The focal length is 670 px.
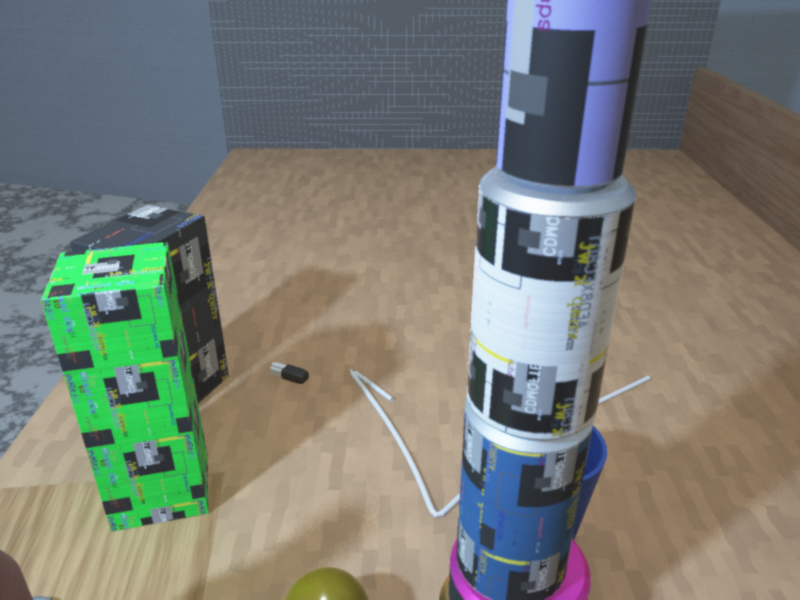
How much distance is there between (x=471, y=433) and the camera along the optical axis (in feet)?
1.128

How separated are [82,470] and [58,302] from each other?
0.221 metres

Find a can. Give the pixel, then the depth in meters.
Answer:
(517, 510), 0.343 meters

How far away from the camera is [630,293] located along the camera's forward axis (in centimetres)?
84.8

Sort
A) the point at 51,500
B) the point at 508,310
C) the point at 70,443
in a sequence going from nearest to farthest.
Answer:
1. the point at 508,310
2. the point at 51,500
3. the point at 70,443

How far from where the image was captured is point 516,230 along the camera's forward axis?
273mm

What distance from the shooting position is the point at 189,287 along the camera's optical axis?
60.6cm

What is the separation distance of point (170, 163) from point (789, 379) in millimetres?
2866

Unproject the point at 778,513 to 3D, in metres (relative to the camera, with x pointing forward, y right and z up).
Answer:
(0.534, 0.300, -0.169)

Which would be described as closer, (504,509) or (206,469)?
(504,509)

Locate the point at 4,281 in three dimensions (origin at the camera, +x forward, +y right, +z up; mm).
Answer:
(2475, -1454, 68)

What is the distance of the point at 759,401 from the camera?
2.160 feet

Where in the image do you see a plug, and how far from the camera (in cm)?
(290, 372), 68.1 cm

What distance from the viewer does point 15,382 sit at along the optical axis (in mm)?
1936

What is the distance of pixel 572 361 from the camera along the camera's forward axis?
11.71 inches

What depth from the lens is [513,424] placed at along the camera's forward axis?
0.318 meters

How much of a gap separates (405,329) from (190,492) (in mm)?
326

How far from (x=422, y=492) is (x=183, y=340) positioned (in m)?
0.225
